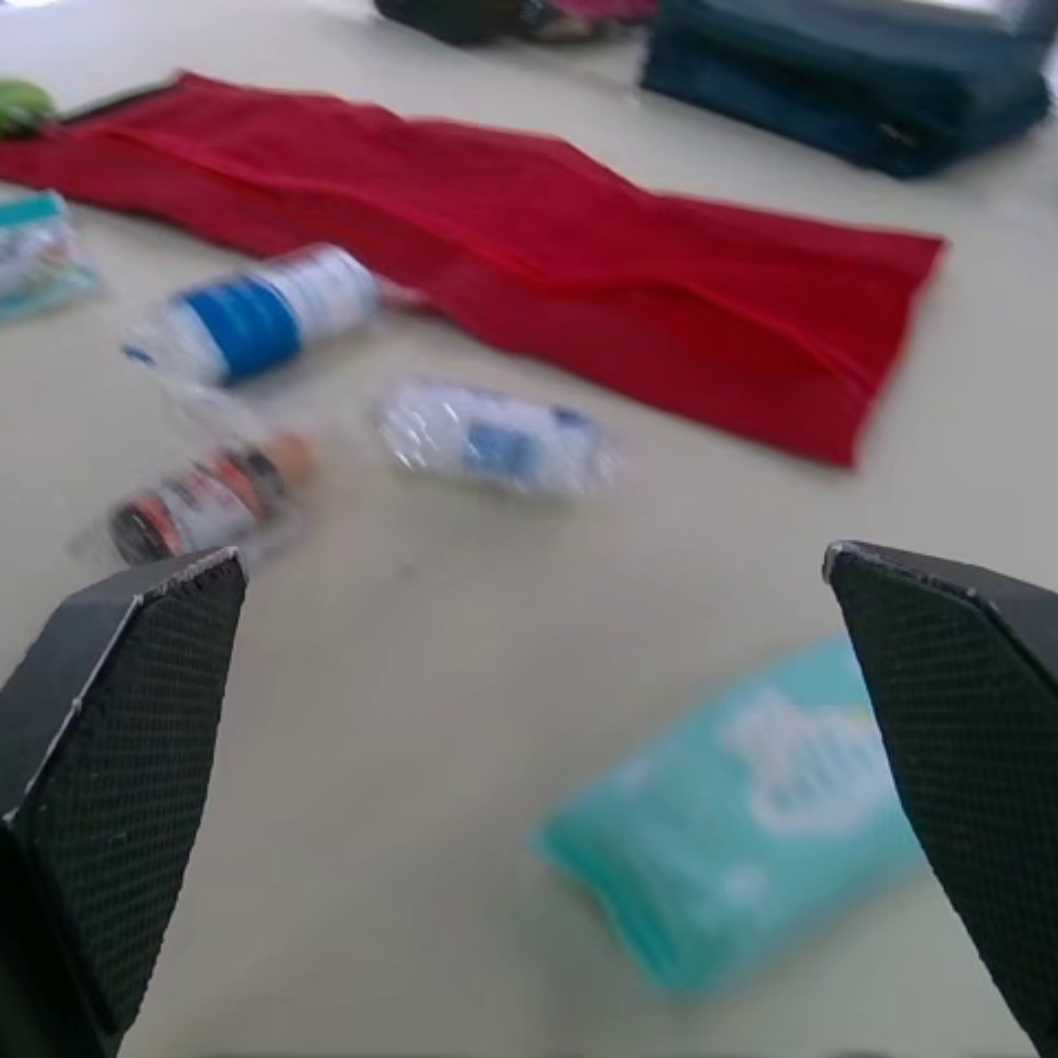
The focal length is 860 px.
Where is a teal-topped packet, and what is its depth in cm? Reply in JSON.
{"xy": [754, 821], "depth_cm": 18.0}
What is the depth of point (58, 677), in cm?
6.6
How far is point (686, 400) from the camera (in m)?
0.321
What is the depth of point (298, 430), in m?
0.307
